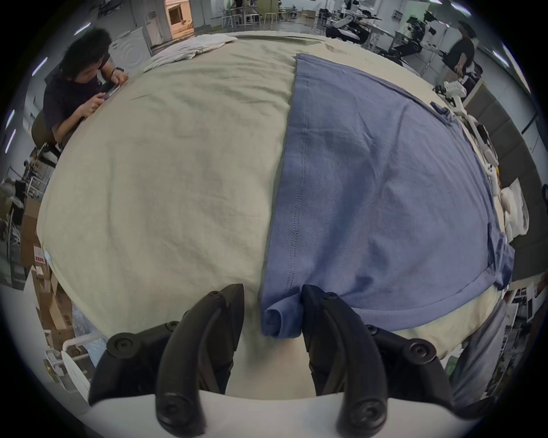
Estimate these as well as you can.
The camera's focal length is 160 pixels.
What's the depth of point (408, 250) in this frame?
118 mm
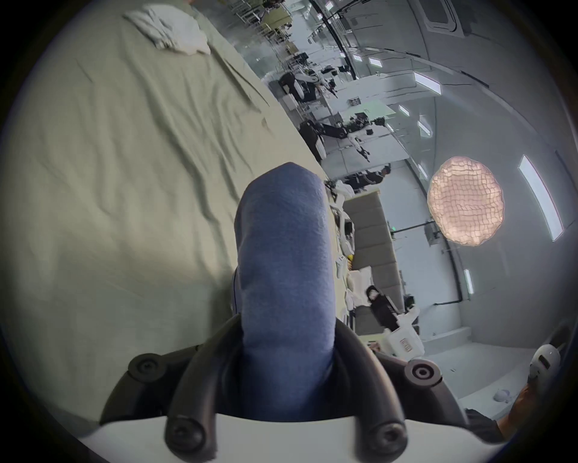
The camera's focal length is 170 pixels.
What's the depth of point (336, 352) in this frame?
62 mm
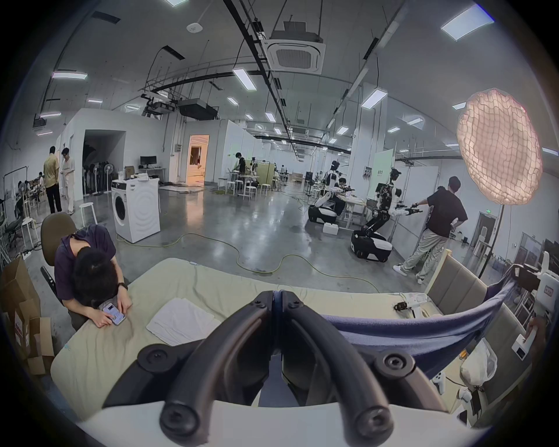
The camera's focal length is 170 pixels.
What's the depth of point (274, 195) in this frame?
6595 mm
